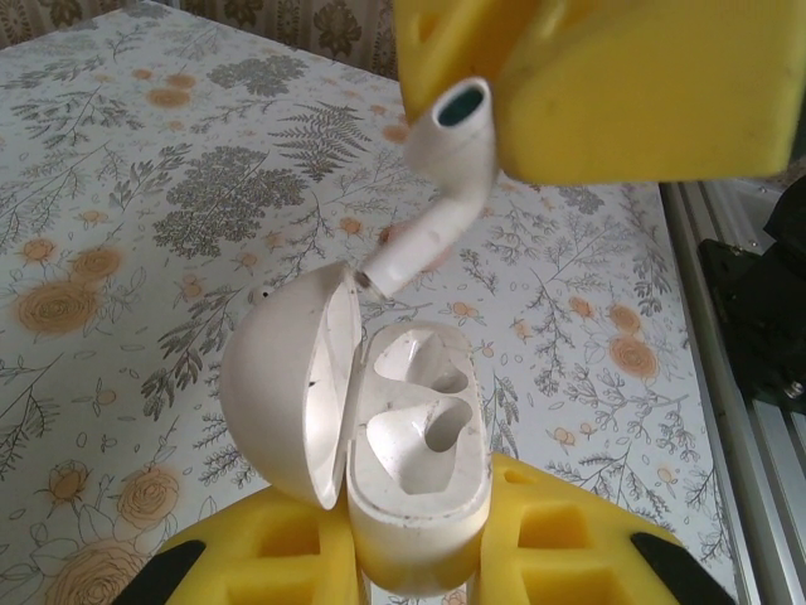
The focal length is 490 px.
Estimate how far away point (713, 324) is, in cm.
42.5
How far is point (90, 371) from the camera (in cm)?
27.7
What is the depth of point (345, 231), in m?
0.407
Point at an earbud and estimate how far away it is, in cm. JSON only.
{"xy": [443, 178], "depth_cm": 6.5}
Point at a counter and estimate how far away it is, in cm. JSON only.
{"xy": [151, 189], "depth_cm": 39.2}
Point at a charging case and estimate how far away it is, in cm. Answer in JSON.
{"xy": [412, 498], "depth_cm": 6.2}
